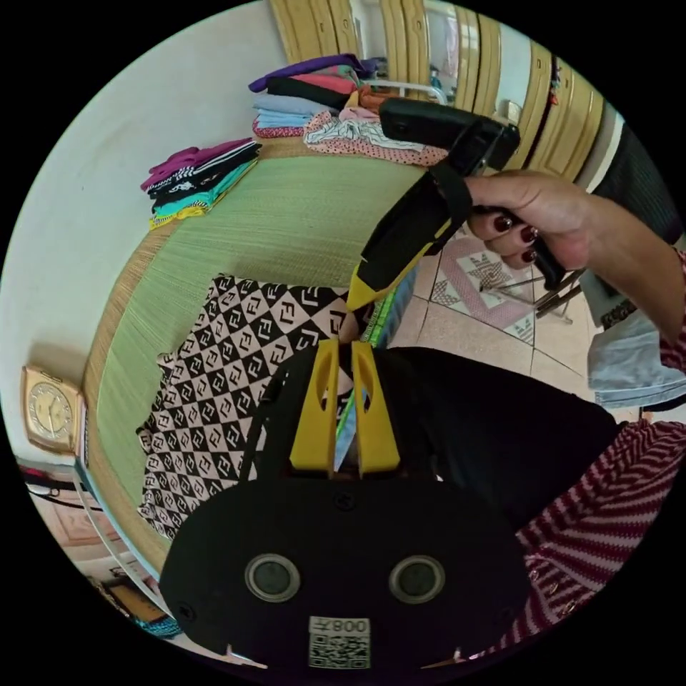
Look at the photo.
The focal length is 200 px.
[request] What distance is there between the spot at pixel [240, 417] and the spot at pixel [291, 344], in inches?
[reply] Roughly 4.4 in.
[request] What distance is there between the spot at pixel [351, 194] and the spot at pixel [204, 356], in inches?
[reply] Roughly 17.1 in.
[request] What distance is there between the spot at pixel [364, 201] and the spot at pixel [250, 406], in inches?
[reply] Roughly 16.9 in.
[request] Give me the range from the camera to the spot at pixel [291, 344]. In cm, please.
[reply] Roughly 21.9 cm from the viewpoint.
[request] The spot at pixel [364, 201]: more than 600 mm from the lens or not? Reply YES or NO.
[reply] NO
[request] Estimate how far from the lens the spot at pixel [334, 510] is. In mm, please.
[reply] Estimated at 44 mm.
